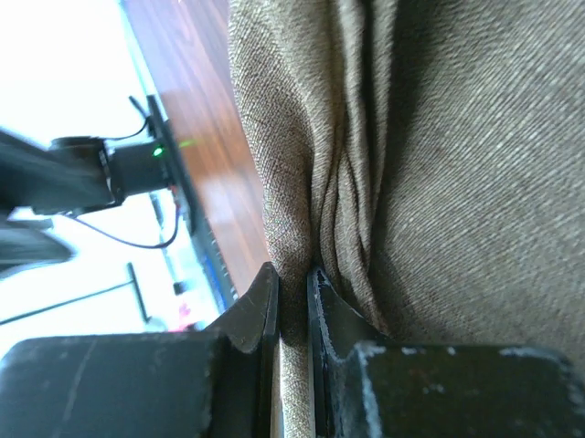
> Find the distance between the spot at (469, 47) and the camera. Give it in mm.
about 72 millimetres
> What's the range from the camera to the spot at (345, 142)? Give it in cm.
about 10.8 centimetres
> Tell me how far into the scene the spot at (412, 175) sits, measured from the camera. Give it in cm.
about 9.6 centimetres
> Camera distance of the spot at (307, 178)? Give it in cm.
about 11.8 centimetres
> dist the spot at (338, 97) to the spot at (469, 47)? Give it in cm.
about 3.6 centimetres
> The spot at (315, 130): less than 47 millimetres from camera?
no
